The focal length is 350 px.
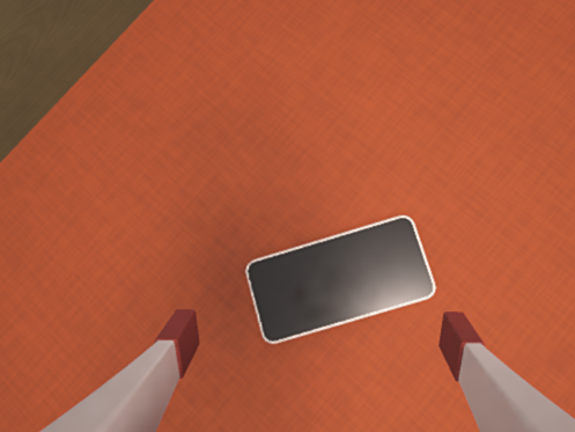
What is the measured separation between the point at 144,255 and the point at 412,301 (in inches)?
9.26

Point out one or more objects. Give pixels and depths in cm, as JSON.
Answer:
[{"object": "phone", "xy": [339, 279], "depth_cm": 28.7}]

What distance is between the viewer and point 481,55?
0.31 meters

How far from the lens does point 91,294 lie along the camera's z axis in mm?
328

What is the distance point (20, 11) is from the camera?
47.9 cm

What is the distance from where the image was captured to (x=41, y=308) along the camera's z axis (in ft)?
1.09

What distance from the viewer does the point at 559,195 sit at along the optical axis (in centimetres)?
27.8

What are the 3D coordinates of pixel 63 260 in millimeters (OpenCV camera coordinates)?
(-201, 41, 338)

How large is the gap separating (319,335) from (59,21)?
54.2 cm

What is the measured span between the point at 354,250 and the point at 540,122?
0.641ft

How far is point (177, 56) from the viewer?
356 millimetres

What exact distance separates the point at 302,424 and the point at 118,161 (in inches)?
11.15

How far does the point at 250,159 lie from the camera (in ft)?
1.07

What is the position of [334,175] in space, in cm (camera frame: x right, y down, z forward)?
(4.3, -3.5, 31.1)

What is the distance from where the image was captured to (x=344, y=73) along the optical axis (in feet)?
1.07
